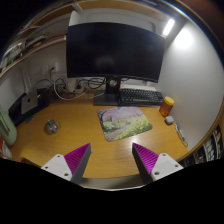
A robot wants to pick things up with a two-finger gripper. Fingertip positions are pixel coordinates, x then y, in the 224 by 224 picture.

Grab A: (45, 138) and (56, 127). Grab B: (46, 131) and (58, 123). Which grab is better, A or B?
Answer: B

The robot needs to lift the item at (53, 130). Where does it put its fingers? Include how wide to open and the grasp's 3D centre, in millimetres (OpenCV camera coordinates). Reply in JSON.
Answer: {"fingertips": [[47, 132], [57, 122]], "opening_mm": 82, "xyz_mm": [-309, 82, 371]}

